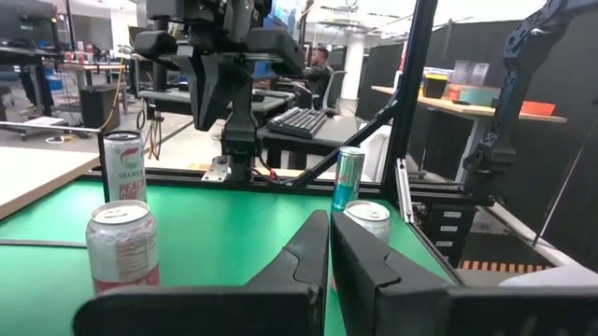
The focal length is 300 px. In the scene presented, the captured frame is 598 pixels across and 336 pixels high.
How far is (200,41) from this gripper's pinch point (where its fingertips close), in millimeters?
270

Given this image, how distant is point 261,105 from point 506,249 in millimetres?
2245

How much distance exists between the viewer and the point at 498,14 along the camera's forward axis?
2639 millimetres

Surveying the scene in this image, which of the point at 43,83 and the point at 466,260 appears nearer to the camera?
the point at 466,260

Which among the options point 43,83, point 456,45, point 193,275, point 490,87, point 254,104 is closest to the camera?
point 193,275

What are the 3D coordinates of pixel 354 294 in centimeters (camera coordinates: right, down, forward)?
(1.3, 3.1, 7.5)

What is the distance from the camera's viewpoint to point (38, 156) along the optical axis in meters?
0.375

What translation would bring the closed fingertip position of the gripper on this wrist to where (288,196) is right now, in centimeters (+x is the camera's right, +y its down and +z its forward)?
(-4.1, 4.0, 58.9)

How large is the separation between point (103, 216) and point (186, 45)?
0.640ft

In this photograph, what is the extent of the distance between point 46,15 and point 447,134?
4.499 metres

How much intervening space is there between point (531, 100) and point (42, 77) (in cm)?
497.3

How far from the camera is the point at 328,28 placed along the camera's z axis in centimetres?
426.6

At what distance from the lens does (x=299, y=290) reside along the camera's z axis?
1.37 inches

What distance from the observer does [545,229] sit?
226.8 cm

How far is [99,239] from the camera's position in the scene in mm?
293

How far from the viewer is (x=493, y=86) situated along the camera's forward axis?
8.322ft

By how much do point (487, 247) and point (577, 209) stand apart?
2.029ft

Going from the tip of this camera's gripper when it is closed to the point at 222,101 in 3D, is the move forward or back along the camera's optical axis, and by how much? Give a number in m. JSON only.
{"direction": "forward", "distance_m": 0.216}

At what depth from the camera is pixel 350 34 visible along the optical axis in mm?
4317

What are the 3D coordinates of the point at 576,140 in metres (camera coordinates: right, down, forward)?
(1.840, -0.203, 2.003)

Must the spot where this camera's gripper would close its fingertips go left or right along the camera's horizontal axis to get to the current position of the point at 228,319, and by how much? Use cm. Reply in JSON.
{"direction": "left", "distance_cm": 1.9}

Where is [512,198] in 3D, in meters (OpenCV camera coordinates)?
(1.799, 0.235, 2.560)

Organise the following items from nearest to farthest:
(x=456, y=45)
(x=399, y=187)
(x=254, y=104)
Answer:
(x=399, y=187)
(x=254, y=104)
(x=456, y=45)

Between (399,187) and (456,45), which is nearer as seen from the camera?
(399,187)

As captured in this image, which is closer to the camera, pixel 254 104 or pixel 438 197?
pixel 438 197

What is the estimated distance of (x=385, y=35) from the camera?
4.203m

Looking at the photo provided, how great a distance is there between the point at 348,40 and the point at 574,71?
9.502ft
